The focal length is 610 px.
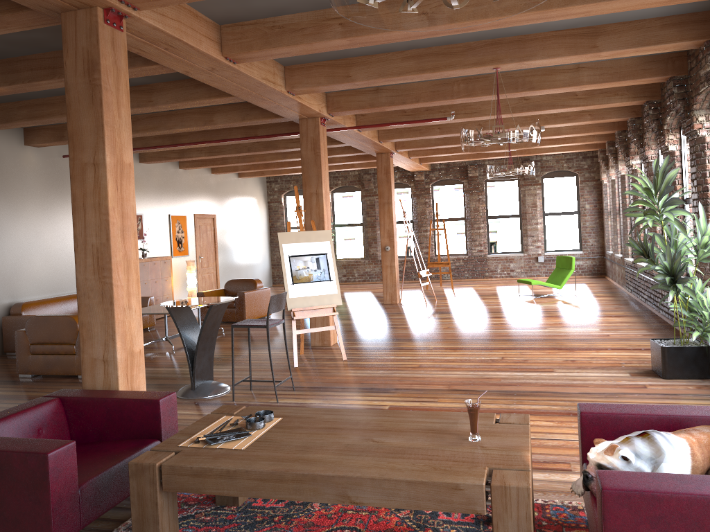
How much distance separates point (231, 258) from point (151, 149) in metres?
6.42

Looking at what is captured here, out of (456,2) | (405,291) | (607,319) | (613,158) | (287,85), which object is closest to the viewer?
(456,2)

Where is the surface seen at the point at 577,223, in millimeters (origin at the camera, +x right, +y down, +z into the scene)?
(5873, -377, 16232)

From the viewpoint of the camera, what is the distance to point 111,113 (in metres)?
4.05

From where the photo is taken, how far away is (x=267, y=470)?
8.50 feet

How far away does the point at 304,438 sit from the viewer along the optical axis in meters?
2.96

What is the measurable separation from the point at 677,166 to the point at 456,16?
23.2ft

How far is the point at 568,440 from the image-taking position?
14.0 ft

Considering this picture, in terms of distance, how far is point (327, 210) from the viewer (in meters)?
8.37

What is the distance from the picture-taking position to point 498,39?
20.1ft

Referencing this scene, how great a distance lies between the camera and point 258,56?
214 inches

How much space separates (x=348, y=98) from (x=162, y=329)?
537 cm

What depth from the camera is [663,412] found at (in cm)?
293

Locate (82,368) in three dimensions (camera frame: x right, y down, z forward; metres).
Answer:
(-1.81, 0.87, 4.08)

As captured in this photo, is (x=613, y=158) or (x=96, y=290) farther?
(x=613, y=158)

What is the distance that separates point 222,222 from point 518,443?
13.6 metres

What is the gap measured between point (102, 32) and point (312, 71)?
2954mm

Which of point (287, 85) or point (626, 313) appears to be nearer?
point (287, 85)

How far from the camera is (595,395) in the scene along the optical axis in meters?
5.33

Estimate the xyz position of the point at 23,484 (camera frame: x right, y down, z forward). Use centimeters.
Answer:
(-154, 115, 285)

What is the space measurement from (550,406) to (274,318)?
696 centimetres

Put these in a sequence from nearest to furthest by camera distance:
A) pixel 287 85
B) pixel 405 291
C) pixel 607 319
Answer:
pixel 287 85 < pixel 607 319 < pixel 405 291

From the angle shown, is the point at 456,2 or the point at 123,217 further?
the point at 123,217
